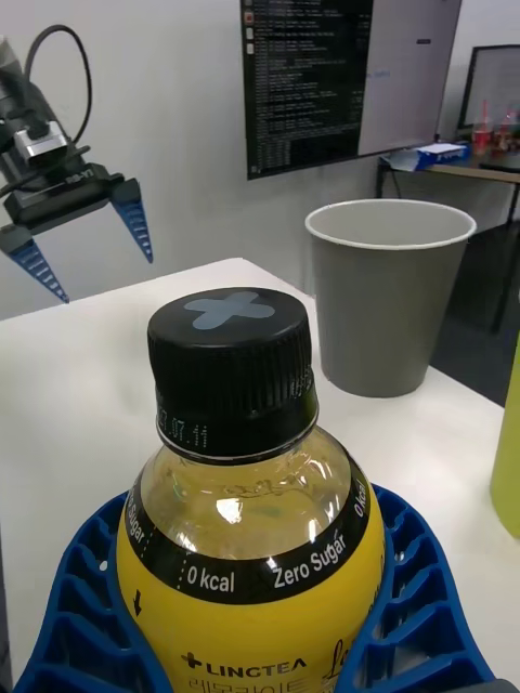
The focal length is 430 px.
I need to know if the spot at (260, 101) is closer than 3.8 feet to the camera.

No

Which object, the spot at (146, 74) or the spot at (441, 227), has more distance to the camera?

The spot at (146, 74)

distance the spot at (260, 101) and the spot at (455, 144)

~3.9 feet

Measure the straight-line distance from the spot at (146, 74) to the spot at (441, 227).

~4.7 feet

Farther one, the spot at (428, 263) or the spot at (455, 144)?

The spot at (455, 144)

